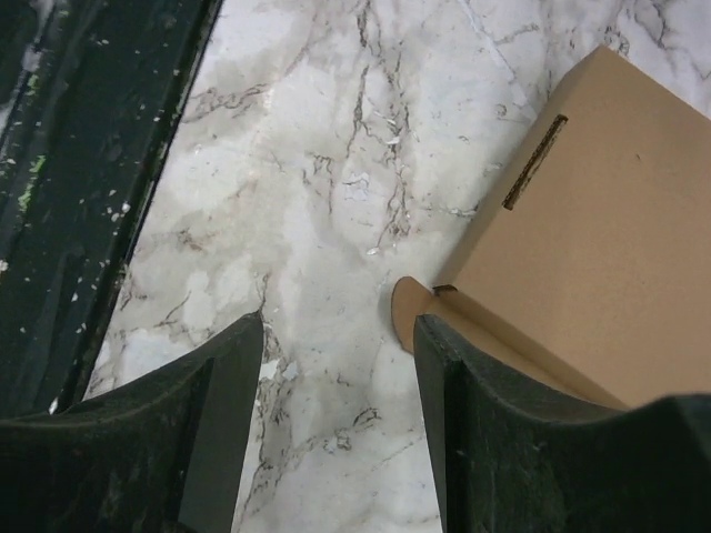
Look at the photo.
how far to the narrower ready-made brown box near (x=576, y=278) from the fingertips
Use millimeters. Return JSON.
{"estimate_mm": 104}
